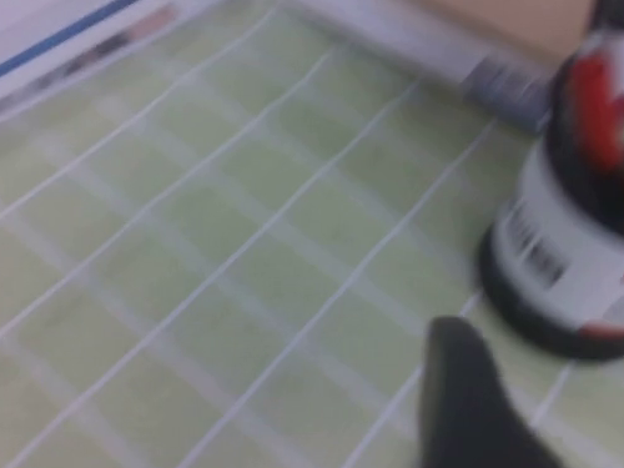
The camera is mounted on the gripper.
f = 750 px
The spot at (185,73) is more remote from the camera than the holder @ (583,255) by thirteen centimetres.
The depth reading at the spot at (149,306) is thirty-two centimetres.
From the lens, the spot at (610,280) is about twenty-eight centimetres away.
